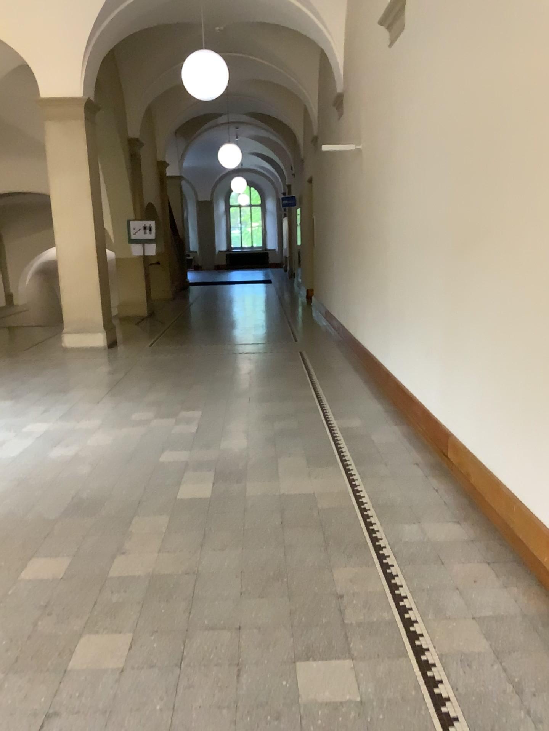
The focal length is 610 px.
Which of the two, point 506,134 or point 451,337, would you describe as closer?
point 506,134

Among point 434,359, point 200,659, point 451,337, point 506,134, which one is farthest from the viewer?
point 434,359

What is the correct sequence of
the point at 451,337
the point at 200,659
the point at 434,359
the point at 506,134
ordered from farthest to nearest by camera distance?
the point at 434,359 > the point at 451,337 > the point at 506,134 > the point at 200,659

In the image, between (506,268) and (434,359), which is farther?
(434,359)

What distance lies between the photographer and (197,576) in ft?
8.80

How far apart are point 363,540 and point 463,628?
763mm

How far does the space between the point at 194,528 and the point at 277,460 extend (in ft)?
3.44

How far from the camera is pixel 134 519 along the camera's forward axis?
3234 millimetres

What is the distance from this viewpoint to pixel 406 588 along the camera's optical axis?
8.34 feet

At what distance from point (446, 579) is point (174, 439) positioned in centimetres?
241

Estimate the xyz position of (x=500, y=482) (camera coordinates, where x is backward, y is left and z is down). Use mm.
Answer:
(-3029, -1126, 621)

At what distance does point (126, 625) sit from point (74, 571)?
1.67 feet

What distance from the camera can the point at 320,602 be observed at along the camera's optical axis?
2.47 meters

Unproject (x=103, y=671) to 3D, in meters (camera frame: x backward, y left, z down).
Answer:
(-2.12, 0.59, 1.09)

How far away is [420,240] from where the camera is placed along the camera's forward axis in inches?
172

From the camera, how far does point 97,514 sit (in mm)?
3312

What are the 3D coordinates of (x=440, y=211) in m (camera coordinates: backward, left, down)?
(-3.89, -1.06, -0.93)

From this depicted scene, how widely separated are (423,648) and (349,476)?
160 cm

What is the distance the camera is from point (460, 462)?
3.53 metres

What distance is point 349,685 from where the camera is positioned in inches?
79.1

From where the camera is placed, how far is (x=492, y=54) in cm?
298

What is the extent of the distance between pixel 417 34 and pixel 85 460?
3.76 m
